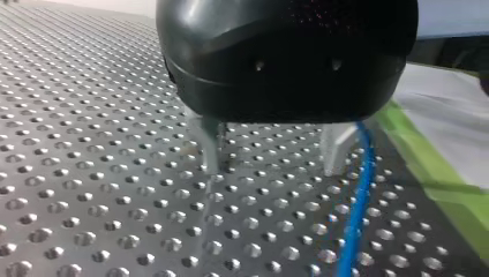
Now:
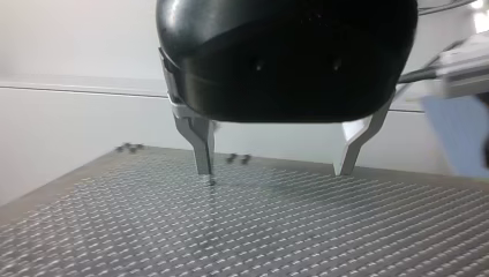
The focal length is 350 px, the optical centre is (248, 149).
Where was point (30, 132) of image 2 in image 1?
out of view
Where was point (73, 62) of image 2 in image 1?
out of view
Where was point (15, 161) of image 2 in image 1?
out of view
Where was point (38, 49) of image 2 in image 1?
out of view
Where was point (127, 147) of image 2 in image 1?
out of view
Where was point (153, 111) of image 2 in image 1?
out of view
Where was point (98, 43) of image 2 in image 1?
out of view
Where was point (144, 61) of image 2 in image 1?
out of view
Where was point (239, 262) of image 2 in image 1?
out of view
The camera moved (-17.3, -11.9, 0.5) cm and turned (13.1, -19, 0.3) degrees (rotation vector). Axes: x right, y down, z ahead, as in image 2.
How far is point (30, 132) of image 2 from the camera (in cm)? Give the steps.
Same point in image 1: out of view, so can't triangulate
Depth by eye ≈ 141.9 cm
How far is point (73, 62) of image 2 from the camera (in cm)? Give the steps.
Same point in image 1: out of view, so can't triangulate
Depth by eye ≈ 155.7 cm
